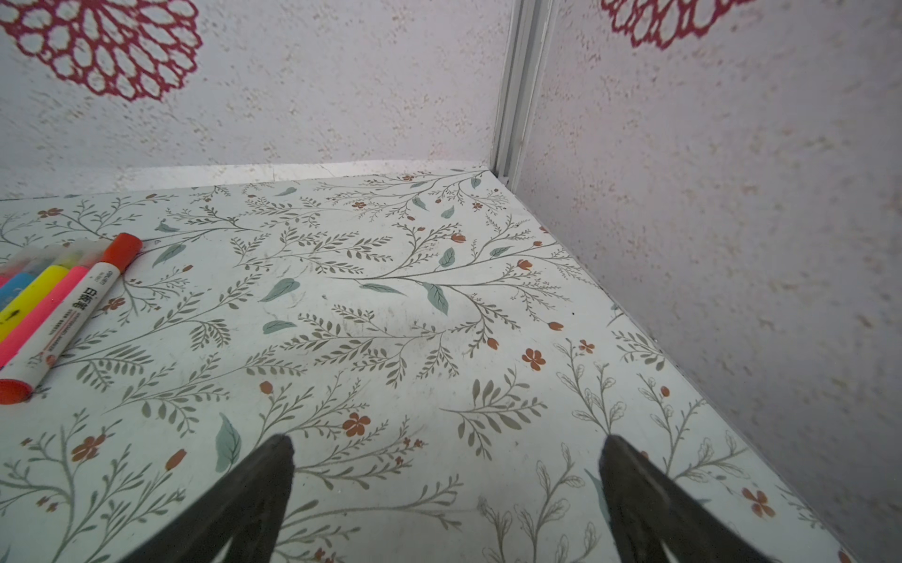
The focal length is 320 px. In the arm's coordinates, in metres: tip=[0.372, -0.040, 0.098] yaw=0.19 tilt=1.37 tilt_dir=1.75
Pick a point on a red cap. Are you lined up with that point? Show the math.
Red cap: pixel (123, 249)
Where the gripper would land, going straight down: (437, 543)
Offset right in the picture: about -0.266 m
Offset up in the picture: about 0.178 m
Picture right, in the arm's axes = (cos(yaw), sin(yaw)) = (cos(0.19), sin(0.19)) = (0.982, 0.189)
Picture up, in the arm's axes = (-sin(yaw), cos(yaw)) = (-0.189, 0.982)
Move = offset right * picture right + offset up * picture up = -0.266 * (0.982, 0.189) + 0.178 * (-0.189, 0.982) = (-0.295, 0.125) m
New position = tip + move = (0.372, -0.040) + (-0.295, 0.125) = (0.077, 0.085) m
Length of the move = sqrt((-0.295)^2 + 0.125^2) = 0.320 m
Lined up (within 0.02 m)? 0.320 >= 0.02, so no
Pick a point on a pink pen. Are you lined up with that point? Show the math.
Pink pen: pixel (92, 249)
Where the gripper would land, going straight down: (437, 543)
Offset right in the picture: about -0.292 m
Offset up in the picture: about 0.178 m
Picture right, in the arm's axes = (cos(yaw), sin(yaw)) = (cos(0.19), sin(0.19)) = (0.982, 0.189)
Picture up, in the arm's axes = (-sin(yaw), cos(yaw)) = (-0.189, 0.982)
Move = offset right * picture right + offset up * picture up = -0.292 * (0.982, 0.189) + 0.178 * (-0.189, 0.982) = (-0.320, 0.120) m
New position = tip + move = (0.372, -0.040) + (-0.320, 0.120) = (0.052, 0.080) m
Length of the move = sqrt((-0.320)^2 + 0.120^2) = 0.342 m
Lined up (within 0.02 m)? 0.342 >= 0.02, so no
